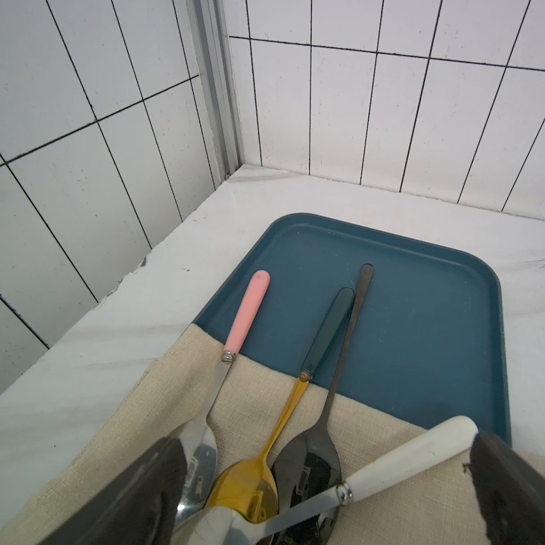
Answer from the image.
Fingertips to the dark blue tray at x=410, y=307, what's the distance? I need it in cm.

20.3cm

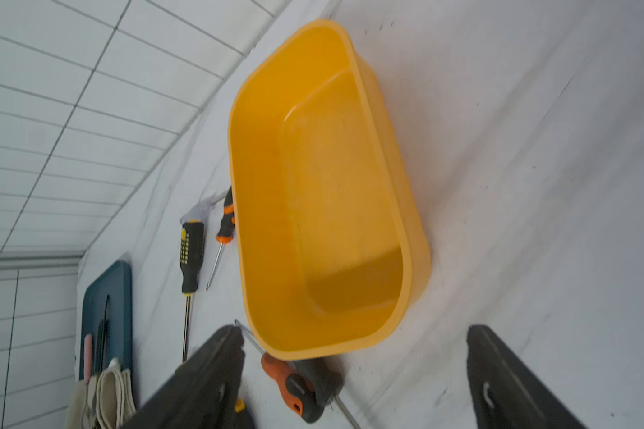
Fingertips to the screwdrivers, what's the distance? I need it in cm.

39.0cm

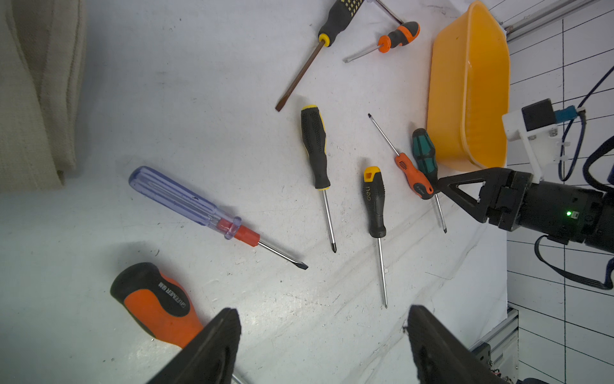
Fingertips to the slim orange-handled screwdriver at x=413, y=179, what's the distance? I need it in cm.

27.8cm

